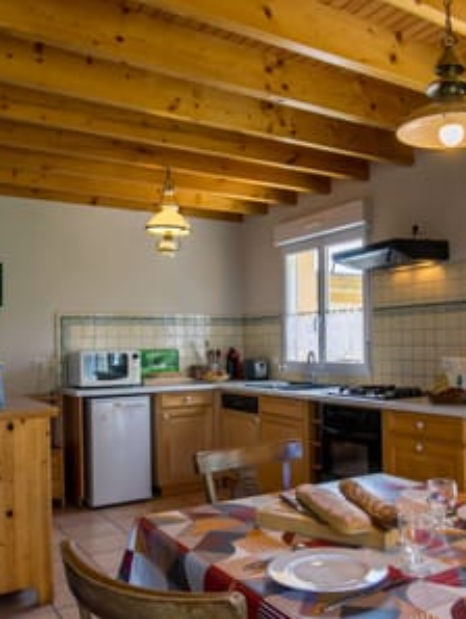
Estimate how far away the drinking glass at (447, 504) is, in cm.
144.9
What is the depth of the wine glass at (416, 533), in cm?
133.0
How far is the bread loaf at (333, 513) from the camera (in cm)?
146.8
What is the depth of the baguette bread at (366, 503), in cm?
151.6
